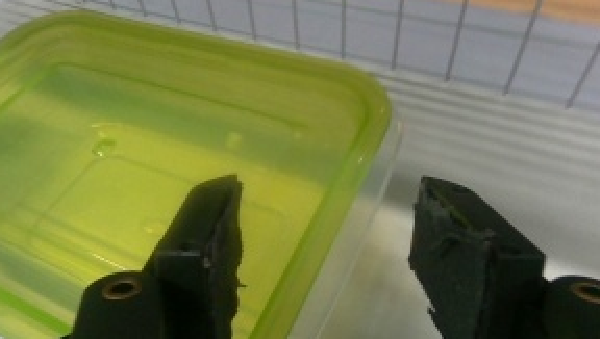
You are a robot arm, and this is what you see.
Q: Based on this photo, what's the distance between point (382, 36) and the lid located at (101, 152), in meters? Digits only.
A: 0.153
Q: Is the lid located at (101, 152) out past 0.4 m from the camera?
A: no
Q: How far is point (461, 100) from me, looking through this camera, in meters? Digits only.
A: 0.207
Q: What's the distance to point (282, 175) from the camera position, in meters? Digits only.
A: 0.176
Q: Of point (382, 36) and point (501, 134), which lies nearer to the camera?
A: point (501, 134)
